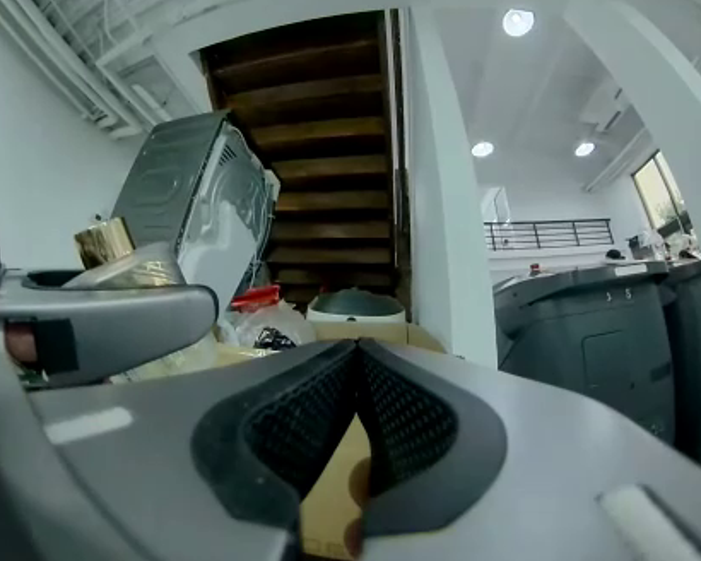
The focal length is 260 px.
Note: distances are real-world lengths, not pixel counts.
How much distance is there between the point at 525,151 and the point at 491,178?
102.0cm

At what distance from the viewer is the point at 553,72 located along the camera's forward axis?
2682 mm

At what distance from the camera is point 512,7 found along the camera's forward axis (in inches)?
27.11

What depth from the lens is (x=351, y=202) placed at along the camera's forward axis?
6.209 ft

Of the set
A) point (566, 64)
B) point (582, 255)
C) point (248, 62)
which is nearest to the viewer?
point (248, 62)

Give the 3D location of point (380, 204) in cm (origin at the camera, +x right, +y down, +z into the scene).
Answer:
(22.3, -56.1, 184.9)

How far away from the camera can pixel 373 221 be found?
2.04 m

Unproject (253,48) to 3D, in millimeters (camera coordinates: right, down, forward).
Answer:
(-679, -1490, 1220)

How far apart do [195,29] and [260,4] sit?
45.9cm

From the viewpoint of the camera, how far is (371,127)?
1.47m

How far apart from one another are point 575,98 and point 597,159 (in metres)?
2.28

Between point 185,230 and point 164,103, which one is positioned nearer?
point 185,230

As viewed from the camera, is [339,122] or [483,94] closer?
[339,122]

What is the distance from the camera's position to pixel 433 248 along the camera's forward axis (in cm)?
78.9

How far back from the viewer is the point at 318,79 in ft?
4.40

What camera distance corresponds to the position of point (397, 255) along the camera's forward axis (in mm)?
2219

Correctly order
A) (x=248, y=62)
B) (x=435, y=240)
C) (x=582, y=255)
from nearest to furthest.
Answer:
(x=435, y=240), (x=248, y=62), (x=582, y=255)

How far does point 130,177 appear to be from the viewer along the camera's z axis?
0.89 metres

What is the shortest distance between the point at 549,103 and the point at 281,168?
513.7cm

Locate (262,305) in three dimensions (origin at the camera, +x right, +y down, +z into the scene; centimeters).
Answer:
(-22.7, 6.9, 66.6)

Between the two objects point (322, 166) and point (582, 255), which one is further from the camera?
point (582, 255)

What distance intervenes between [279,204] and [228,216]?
44.66 inches

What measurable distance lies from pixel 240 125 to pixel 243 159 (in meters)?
0.16
